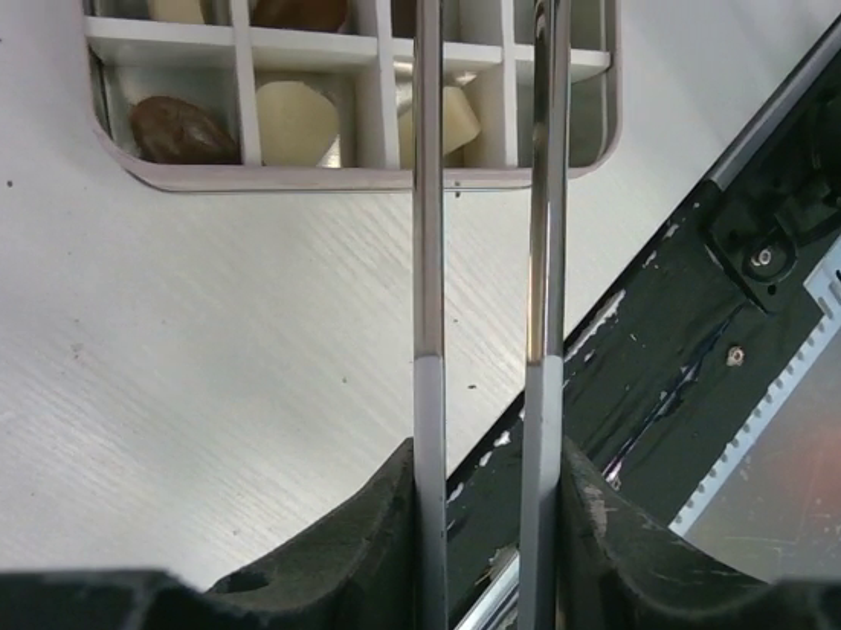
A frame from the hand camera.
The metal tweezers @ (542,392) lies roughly 4.2 cm from the fingertips.
